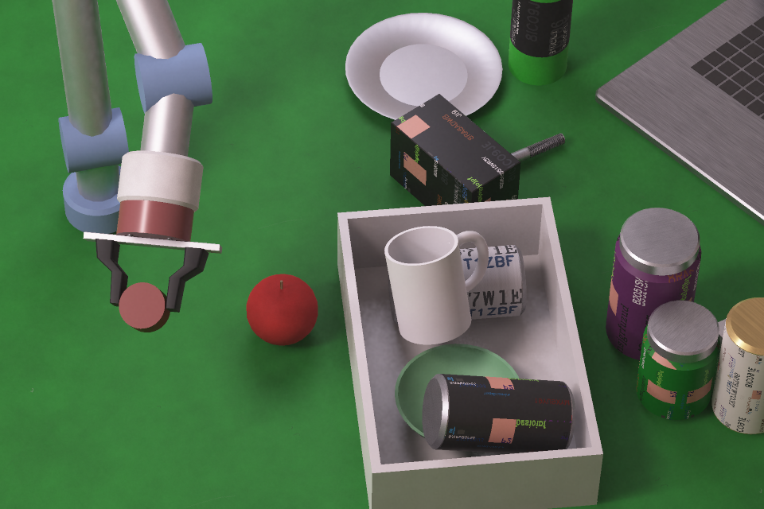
The z-distance from the camera to the mug located at 432,282 is 2.3 m.
The range from the camera to the jar located at 650,273 is 2.3 m.
In camera coordinates, the plate located at 422,64 has a depth of 2.6 m.
